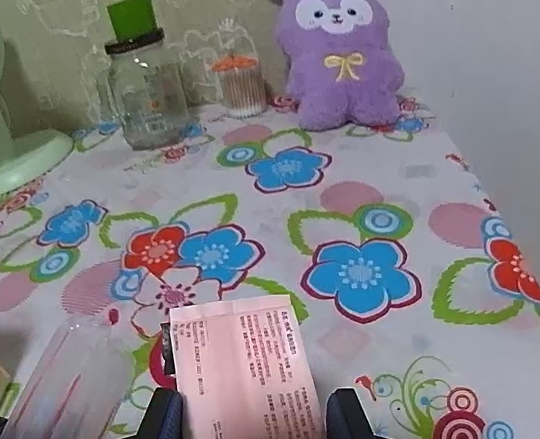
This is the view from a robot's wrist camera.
From the lens, the pink printed packet located at x=258, y=431 is about 11 cm away.
Measured from the camera, pixel x=33, y=146 is 59 cm away.
The camera sees the purple plush toy located at x=344, y=48 at a depth of 49 cm.
Ranking pixel x=1, y=138 and pixel x=341, y=145 by depth, the farther comes out as pixel x=1, y=138.
